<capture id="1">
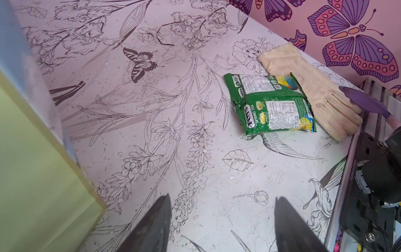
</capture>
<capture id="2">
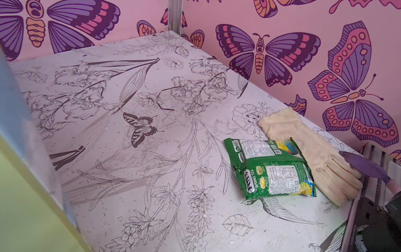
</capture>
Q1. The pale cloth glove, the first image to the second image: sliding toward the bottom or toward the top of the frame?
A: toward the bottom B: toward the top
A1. A

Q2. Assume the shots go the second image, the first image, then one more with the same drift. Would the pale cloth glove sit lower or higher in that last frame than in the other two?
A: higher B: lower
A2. A

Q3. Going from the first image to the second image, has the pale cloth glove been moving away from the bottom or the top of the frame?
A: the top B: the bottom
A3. A

